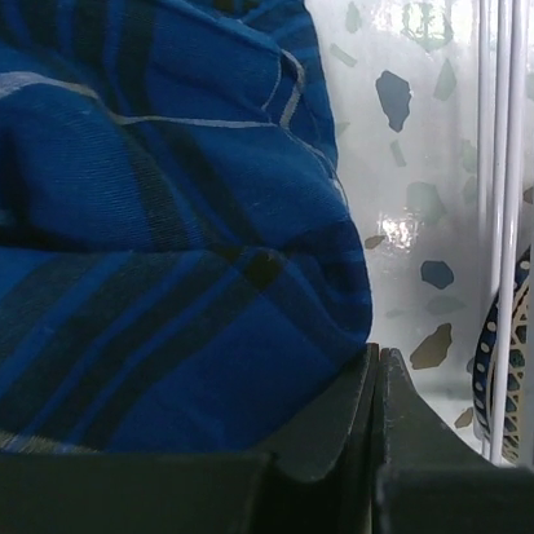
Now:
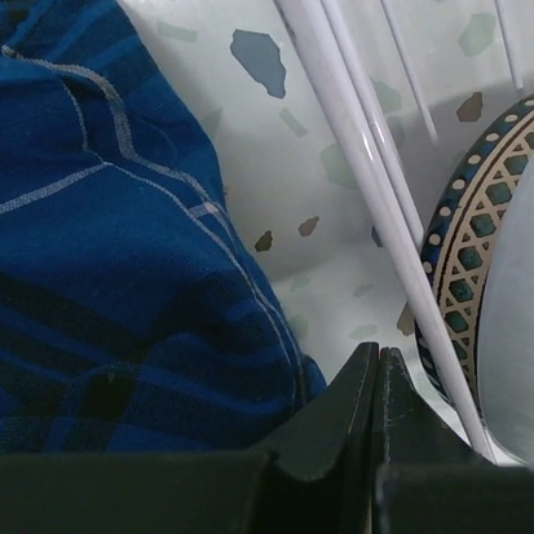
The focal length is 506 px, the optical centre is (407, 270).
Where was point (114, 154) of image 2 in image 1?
[276, 121]
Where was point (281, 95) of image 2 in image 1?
[398, 129]
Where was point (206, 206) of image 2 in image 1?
[335, 182]
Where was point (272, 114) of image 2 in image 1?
[384, 141]
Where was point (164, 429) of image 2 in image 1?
[286, 314]
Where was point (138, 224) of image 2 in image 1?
[305, 167]
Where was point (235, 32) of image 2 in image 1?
[385, 72]
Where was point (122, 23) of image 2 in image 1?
[314, 36]
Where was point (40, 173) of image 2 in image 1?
[234, 110]
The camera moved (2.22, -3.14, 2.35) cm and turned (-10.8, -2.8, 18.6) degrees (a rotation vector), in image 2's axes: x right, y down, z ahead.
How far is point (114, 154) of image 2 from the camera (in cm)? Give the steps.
Same point in image 1: (276, 121)
Lens distortion: small
Corrected for the turn = (276, 121) rotated by (10.8, 2.8, -18.6) degrees = (235, 65)
Shift in x = 235 − 114 = 121 px
Pixels from centre = 235 − 407 = -172 px
Depth = (focal length × move right − pixels from centre × move ahead) / shift = (506 × 2.22 − (-172) × 2.35) / 121 = (1123.32 − (-404.2)) / 121 = 1527.52 / 121 = 12.6 cm
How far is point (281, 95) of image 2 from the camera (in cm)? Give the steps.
Same point in image 1: (398, 129)
Lens distortion: small
Corrected for the turn = (398, 129) rotated by (10.8, 2.8, -18.6) degrees = (359, 28)
Shift in x = 359 − 281 = 78 px
Pixels from centre = 359 − 407 = -48 px
Depth = (focal length × move right − pixels from centre × move ahead) / shift = (506 × 2.22 − (-48) × 2.35) / 78 = (1123.32 − (-112.8)) / 78 = 1236.12 / 78 = 15.8 cm
